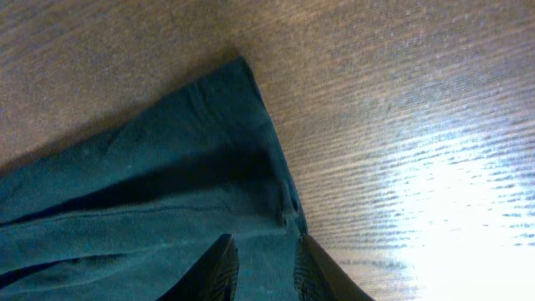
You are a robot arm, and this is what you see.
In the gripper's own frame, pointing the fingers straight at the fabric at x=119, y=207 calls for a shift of 0.084 meters left and 0.024 meters down.
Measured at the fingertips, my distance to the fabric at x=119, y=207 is 0.104 meters.
